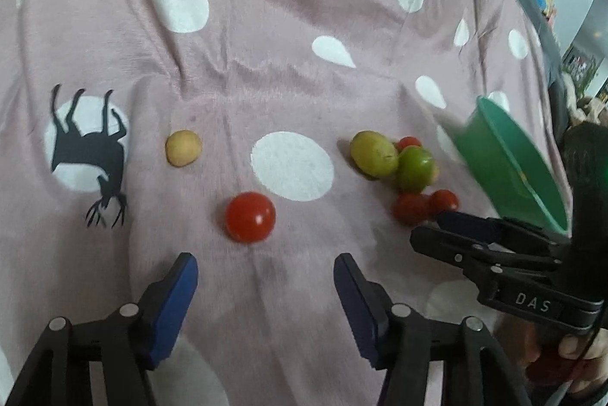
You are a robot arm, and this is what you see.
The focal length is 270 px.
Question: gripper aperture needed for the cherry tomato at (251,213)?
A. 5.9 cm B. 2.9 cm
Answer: B. 2.9 cm

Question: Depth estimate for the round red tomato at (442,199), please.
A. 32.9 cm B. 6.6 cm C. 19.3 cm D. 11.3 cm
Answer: C. 19.3 cm

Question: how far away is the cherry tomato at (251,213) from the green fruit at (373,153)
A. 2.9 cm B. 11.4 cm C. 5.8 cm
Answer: B. 11.4 cm

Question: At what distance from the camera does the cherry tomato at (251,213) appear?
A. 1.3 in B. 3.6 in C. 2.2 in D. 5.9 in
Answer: D. 5.9 in

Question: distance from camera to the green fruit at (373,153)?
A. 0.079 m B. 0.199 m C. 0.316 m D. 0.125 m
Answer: B. 0.199 m

